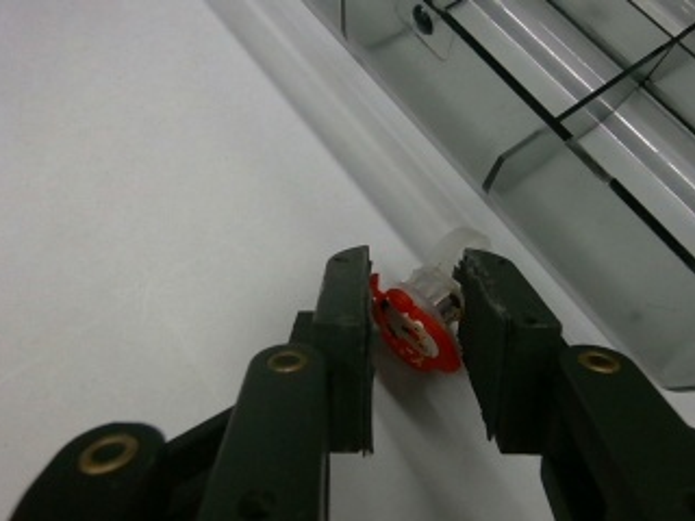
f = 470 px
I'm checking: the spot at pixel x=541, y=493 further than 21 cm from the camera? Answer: No.
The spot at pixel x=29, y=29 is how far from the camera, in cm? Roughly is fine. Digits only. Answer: 15
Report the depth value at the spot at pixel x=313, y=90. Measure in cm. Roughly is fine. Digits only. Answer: 14
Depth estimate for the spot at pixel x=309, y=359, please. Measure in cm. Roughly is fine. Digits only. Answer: 7
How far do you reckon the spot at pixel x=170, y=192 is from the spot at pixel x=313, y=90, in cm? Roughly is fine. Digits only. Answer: 5
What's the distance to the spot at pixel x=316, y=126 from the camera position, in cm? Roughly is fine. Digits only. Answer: 14
